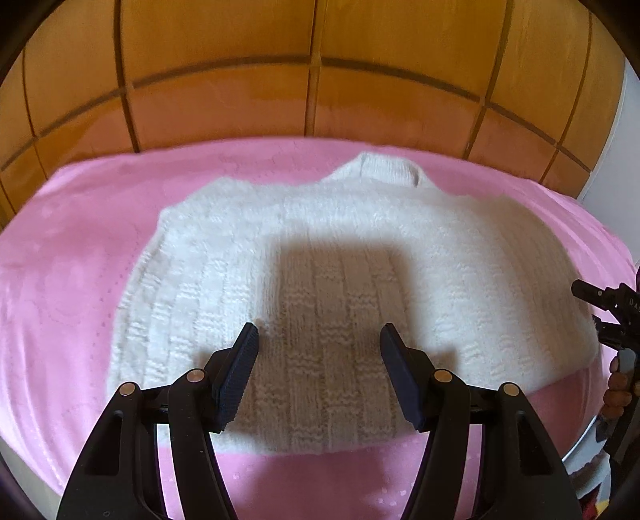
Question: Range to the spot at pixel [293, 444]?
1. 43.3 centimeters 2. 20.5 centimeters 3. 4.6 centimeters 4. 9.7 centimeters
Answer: 4. 9.7 centimeters

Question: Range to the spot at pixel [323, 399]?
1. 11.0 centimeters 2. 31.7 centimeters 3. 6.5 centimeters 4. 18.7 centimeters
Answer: 1. 11.0 centimeters

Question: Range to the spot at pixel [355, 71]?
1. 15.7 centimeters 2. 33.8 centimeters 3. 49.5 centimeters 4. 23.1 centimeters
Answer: 2. 33.8 centimeters

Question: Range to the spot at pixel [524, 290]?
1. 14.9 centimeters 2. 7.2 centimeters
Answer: 1. 14.9 centimeters

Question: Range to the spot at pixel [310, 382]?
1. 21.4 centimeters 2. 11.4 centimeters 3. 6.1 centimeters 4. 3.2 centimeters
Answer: 2. 11.4 centimeters

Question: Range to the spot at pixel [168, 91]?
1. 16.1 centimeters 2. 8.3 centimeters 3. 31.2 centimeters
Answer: 3. 31.2 centimeters

